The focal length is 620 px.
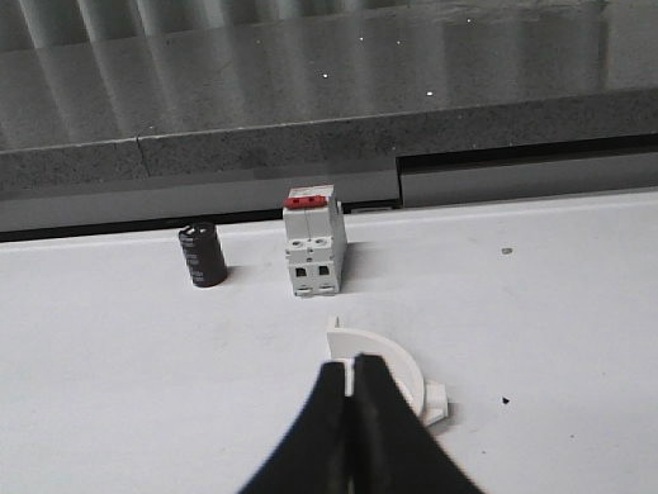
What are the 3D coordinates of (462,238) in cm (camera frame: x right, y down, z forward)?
(11.2, -0.7, 52.1)

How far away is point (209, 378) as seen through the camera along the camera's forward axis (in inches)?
16.30

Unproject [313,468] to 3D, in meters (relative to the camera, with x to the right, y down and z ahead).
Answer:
(-0.002, 0.027, 0.078)

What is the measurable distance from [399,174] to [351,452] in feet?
1.640

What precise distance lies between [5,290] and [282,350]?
0.941 ft

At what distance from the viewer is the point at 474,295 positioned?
1.464 feet

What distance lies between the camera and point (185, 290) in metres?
0.515

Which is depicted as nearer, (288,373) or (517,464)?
(517,464)

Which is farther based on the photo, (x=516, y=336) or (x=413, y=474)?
(x=516, y=336)

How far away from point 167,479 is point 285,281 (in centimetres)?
19.3

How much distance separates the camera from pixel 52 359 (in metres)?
0.459

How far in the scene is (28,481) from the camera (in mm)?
359

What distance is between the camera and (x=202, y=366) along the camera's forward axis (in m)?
0.426

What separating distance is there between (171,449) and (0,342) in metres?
0.210

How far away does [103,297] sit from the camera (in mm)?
527

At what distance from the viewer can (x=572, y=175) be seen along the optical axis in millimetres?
554

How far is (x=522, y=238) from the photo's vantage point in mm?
506

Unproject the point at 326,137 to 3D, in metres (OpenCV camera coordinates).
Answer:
(-0.002, -0.095, 0.540)

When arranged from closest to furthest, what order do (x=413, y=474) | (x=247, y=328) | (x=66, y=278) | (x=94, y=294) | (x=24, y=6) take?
(x=413, y=474)
(x=247, y=328)
(x=94, y=294)
(x=66, y=278)
(x=24, y=6)

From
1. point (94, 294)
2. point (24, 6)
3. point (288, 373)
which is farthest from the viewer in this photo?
point (24, 6)

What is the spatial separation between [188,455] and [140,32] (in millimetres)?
967

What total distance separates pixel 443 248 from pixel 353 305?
101 mm
